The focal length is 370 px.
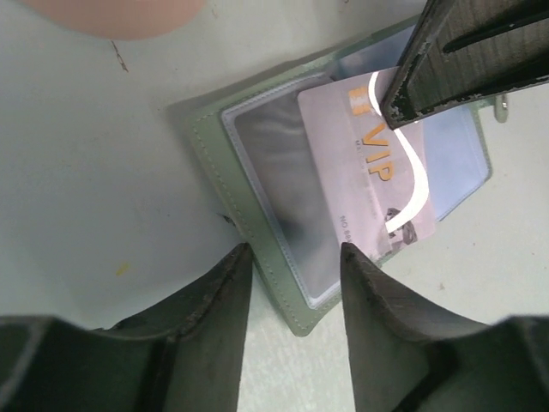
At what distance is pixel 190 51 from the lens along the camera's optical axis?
5.56 inches

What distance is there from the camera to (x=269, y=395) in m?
0.163

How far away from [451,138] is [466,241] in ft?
0.209

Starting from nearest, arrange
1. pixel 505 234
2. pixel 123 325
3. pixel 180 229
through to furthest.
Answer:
pixel 123 325, pixel 180 229, pixel 505 234

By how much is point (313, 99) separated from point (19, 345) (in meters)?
0.142

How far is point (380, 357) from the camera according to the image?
70 mm

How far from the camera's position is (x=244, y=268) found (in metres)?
0.126

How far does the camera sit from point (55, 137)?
0.409ft

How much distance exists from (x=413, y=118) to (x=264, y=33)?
0.236 ft

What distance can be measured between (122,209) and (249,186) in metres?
0.048

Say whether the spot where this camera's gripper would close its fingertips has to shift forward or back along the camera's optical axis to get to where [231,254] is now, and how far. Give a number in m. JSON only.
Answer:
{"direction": "back", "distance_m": 0.018}

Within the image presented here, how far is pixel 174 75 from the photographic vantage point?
0.139 m

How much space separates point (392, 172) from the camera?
17.1 centimetres

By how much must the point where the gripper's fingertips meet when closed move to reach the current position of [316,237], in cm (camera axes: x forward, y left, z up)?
(1.5, -1.0, 0.4)

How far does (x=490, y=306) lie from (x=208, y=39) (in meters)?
0.227

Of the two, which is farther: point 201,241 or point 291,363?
point 291,363

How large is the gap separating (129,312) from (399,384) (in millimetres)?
107

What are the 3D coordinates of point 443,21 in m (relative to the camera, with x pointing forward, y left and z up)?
(0.130, -0.062, 0.067)

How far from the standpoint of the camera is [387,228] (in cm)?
17.4

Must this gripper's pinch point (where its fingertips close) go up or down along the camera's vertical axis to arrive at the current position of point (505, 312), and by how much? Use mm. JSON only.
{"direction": "down", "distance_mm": 54}

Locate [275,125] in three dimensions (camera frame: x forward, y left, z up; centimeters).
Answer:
(15.3, -0.1, 3.3)

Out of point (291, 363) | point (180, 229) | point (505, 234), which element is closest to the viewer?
point (180, 229)

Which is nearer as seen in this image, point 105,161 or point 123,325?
point 123,325

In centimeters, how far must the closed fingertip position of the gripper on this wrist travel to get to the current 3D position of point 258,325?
3.8

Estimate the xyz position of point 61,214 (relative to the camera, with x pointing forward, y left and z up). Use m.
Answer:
(0.126, 0.070, -0.003)

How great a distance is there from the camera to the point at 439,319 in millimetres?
72

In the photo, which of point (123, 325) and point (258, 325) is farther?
point (258, 325)
